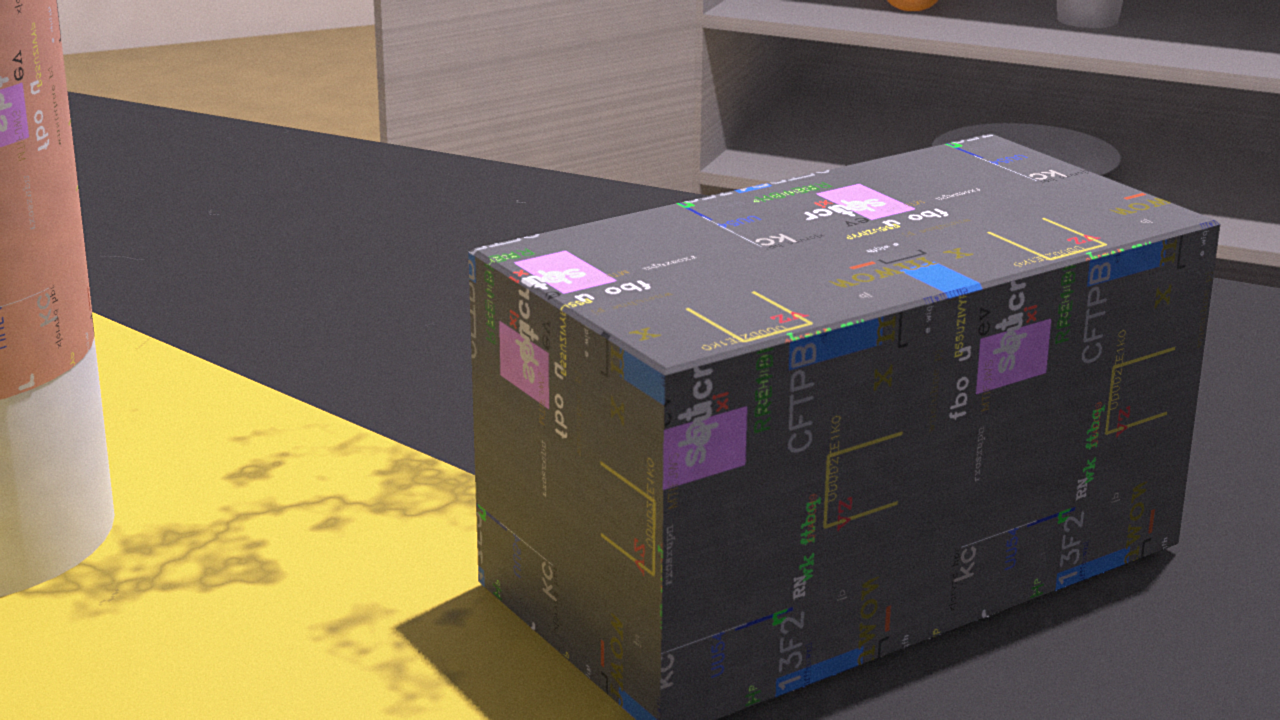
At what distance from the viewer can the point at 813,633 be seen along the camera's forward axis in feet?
1.17

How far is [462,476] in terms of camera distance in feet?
1.42

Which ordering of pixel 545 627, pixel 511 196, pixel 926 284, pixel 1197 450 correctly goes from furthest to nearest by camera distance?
pixel 511 196 > pixel 1197 450 > pixel 545 627 > pixel 926 284

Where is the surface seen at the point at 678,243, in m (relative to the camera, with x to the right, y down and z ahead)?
(0.007, -0.021, 0.366)

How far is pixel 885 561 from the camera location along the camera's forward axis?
0.36 m

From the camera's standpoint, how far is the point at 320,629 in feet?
1.24

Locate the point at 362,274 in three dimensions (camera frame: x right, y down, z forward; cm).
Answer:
(-7.4, -2.3, 54.1)

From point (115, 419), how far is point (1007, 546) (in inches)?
7.98

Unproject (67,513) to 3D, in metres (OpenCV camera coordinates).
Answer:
(-0.110, 0.030, 0.392)

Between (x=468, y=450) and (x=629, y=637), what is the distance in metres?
0.11

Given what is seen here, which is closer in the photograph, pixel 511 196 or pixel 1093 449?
pixel 1093 449

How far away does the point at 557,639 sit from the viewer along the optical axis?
368 millimetres

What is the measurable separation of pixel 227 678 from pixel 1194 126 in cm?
193.4

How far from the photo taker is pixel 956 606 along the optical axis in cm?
37.5

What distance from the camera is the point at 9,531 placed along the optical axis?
0.38 m

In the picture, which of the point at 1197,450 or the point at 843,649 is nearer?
the point at 843,649

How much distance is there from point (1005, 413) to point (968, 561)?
2.9 cm

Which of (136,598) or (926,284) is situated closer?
(926,284)

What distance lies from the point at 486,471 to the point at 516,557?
0.02m

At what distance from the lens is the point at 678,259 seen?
35.9 cm

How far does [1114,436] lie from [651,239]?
96 millimetres

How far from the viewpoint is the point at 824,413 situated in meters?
0.34

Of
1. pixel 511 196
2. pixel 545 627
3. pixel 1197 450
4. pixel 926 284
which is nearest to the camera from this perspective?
pixel 926 284
